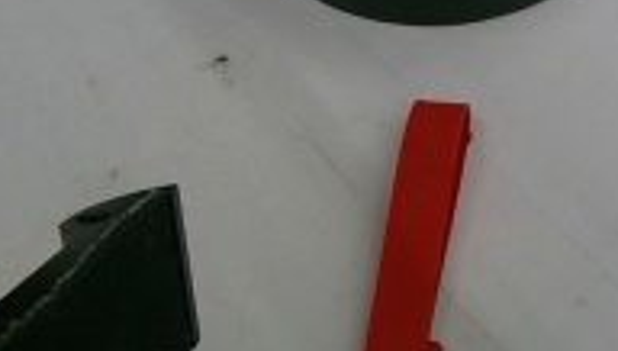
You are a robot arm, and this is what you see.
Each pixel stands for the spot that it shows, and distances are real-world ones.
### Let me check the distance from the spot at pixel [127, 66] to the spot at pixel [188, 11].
Approx. 2.8cm.

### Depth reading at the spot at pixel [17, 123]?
Approx. 25.0cm.

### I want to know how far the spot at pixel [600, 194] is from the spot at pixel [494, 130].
Approx. 3.8cm.

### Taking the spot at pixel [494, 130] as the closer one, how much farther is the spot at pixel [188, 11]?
Approx. 4.6cm.

